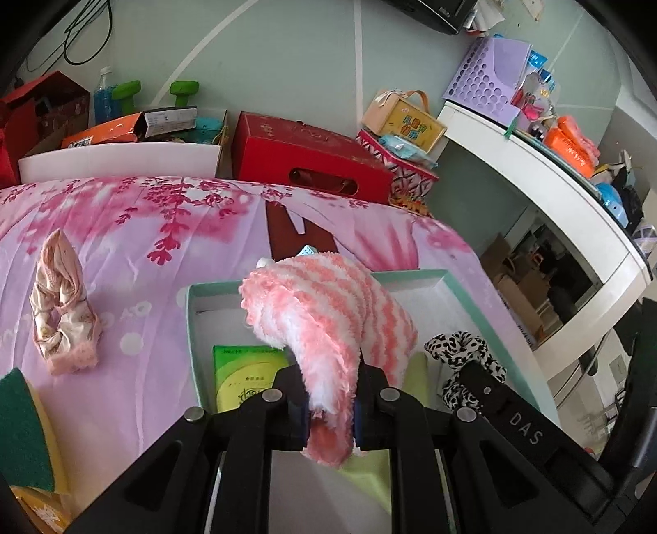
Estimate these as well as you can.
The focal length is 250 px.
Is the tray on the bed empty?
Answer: No, it has items in it.
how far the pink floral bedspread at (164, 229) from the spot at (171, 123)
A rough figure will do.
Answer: ~25 cm
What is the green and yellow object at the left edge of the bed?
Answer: It is a sponge with a green scouring side.
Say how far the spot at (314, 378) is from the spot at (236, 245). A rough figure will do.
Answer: ~19 cm
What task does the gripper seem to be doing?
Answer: Handling a fluffy striped cloth at a tray
